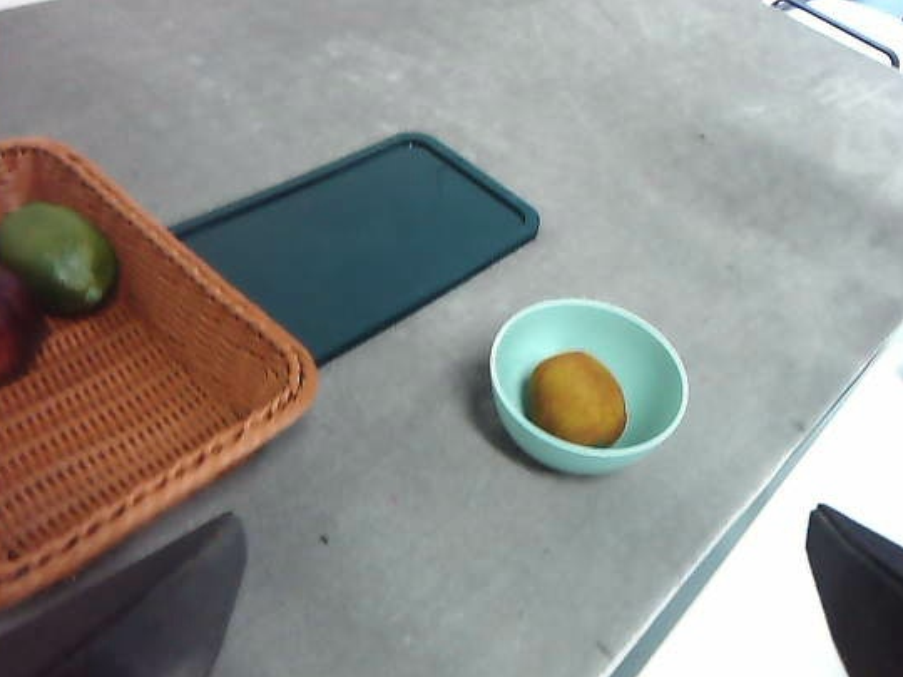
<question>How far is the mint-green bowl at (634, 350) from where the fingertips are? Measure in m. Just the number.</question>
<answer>0.377</answer>
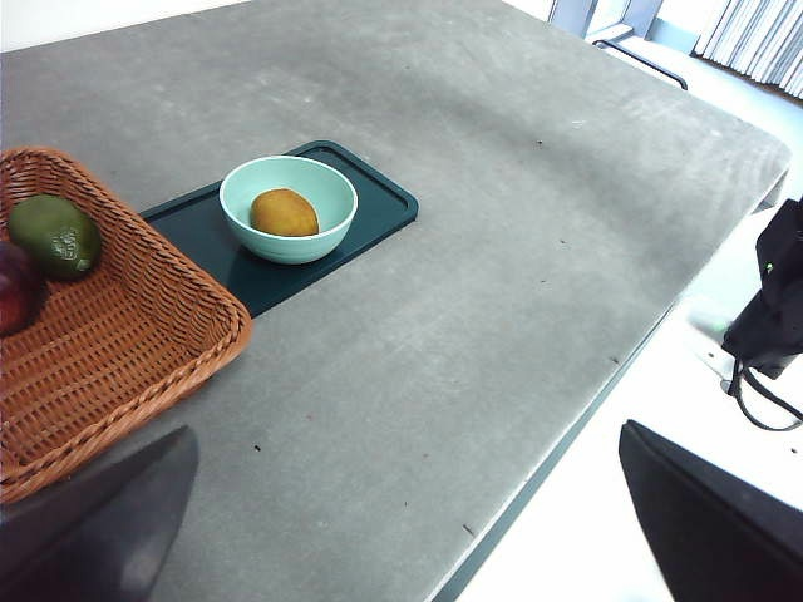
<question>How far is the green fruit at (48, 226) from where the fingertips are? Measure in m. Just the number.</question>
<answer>0.425</answer>
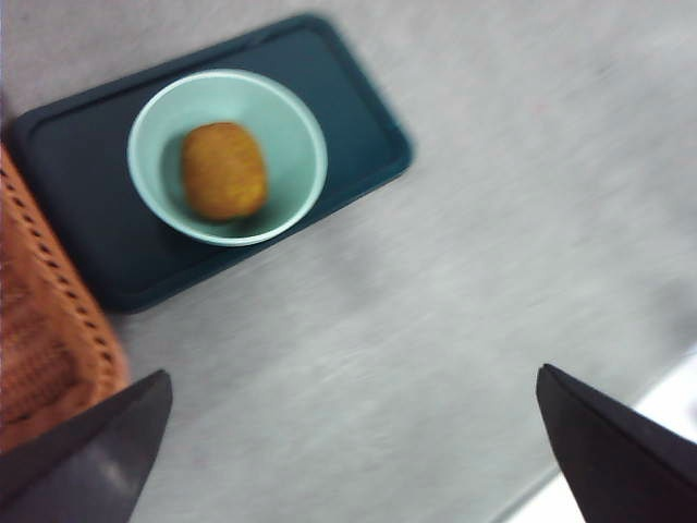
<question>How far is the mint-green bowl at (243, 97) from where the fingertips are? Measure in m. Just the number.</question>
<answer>0.287</answer>
